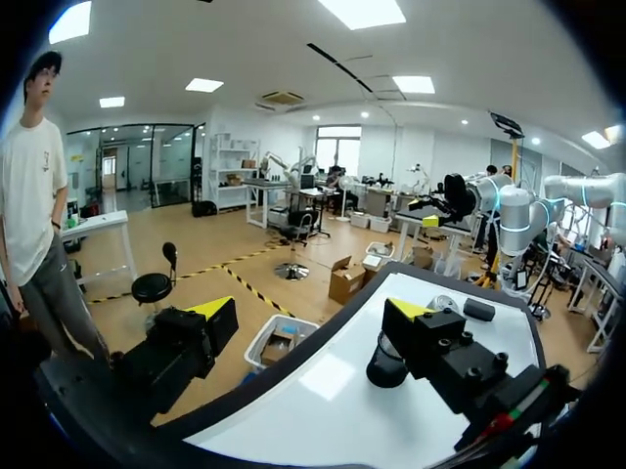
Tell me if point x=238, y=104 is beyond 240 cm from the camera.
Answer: yes
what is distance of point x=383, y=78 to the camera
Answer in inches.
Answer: 94.2 in
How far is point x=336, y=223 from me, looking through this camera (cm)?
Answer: 428.9 cm
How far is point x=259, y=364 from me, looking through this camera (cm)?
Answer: 81.5 cm
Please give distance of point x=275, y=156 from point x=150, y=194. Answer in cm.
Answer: 412.1 cm
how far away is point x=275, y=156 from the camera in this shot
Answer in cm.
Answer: 327.9 cm
